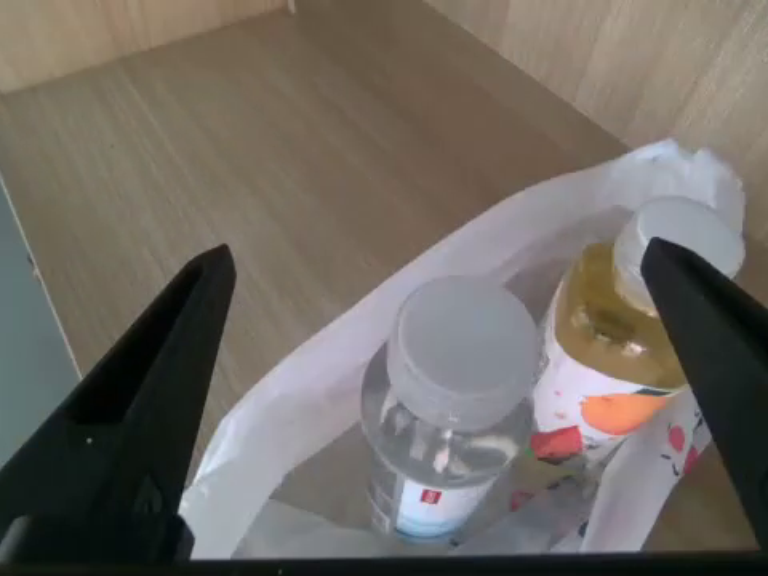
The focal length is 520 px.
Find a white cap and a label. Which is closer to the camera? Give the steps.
White cap: at (463, 344), depth ≈ 13.4 cm
Label: at (434, 509), depth ≈ 18.5 cm
Depths: 13.4 < 18.5
Answer: white cap
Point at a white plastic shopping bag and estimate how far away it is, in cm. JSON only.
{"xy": [519, 245], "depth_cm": 30.6}
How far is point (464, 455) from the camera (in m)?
0.153
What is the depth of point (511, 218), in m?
0.317
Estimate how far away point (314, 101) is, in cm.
50.6
